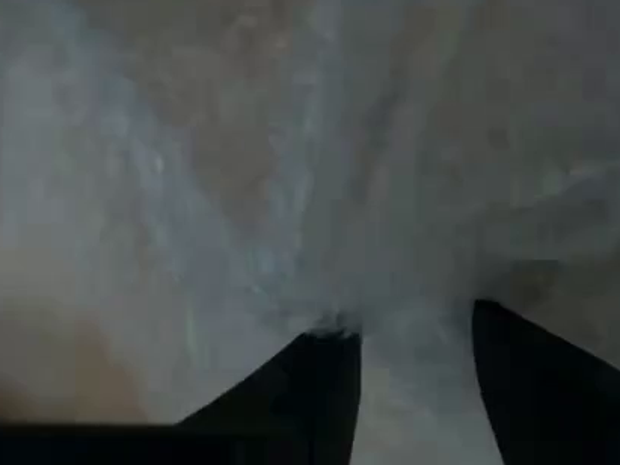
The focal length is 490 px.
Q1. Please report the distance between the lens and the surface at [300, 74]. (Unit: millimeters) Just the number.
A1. 115

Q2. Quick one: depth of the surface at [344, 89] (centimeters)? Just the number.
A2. 11.2

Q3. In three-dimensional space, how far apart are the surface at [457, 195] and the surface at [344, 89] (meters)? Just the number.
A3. 0.036

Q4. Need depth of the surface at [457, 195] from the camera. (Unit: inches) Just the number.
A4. 4.3

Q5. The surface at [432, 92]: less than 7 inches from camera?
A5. Yes

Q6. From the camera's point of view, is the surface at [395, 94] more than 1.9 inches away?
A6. Yes

